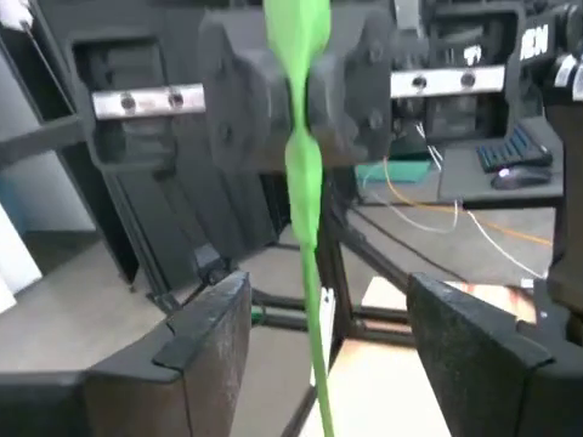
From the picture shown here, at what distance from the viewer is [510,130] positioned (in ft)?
0.53

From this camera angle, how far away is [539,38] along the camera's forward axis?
1.064ft

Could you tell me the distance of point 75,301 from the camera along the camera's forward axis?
279.0cm

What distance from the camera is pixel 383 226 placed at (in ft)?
9.43

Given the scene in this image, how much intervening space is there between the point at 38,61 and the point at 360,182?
253.5 centimetres

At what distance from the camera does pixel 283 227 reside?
304.5 cm

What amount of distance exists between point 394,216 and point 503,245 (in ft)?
2.73

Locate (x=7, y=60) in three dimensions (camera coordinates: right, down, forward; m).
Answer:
(-1.544, -0.863, 2.144)

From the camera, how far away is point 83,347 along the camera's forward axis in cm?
227.3

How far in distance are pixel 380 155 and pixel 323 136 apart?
0.07 m

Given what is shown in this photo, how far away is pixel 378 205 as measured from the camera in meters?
3.17

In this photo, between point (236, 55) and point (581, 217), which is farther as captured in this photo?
point (581, 217)

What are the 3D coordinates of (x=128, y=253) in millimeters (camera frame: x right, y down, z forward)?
(-1114, 237, 2696)

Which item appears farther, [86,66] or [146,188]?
[146,188]

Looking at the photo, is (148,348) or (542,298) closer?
(148,348)

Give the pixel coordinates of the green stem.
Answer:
(312, 262)

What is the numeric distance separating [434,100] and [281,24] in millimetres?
108

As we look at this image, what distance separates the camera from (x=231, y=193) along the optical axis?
2607 millimetres
